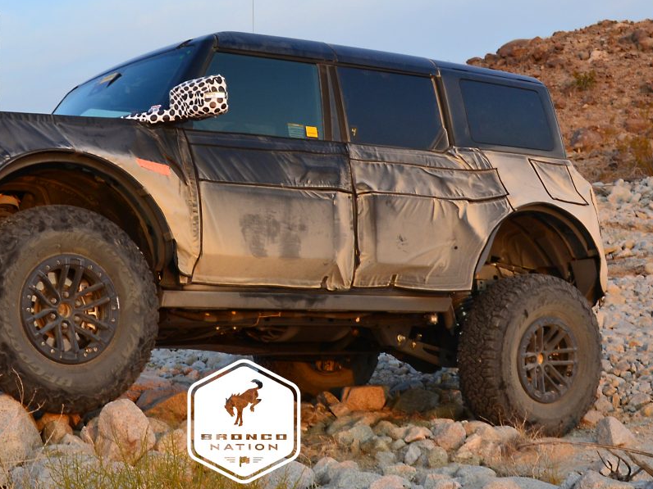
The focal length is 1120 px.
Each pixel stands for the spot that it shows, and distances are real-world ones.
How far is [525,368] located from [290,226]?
6.17 ft

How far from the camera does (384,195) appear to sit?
6142 mm

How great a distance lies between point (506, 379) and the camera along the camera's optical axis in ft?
21.7

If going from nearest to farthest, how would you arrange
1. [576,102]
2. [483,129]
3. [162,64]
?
[162,64], [483,129], [576,102]

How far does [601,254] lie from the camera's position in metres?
7.41

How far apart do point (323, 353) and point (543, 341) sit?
1.34 meters

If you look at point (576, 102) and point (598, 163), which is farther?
point (576, 102)

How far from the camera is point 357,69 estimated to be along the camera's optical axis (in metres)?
6.46

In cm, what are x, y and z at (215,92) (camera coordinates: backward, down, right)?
(-521, -72, -52)

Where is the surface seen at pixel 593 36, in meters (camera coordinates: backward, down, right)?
(-41.03, -7.49, 9.53)

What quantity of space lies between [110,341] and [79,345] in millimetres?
142

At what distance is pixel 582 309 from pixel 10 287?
3.73m

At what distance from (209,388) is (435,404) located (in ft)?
16.7

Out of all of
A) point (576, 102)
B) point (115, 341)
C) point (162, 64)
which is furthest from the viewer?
point (576, 102)

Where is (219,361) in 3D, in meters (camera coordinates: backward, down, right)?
(-10.00, 1.05, -0.96)

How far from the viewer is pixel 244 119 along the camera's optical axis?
19.2 feet

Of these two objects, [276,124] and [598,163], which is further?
[598,163]

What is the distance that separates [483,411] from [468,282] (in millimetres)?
766

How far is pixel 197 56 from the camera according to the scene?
5780 mm

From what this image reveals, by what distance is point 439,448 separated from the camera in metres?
6.04

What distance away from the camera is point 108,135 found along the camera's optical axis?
5.18 m

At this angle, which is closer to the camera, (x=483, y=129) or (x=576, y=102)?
(x=483, y=129)

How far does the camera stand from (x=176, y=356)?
10.2 metres
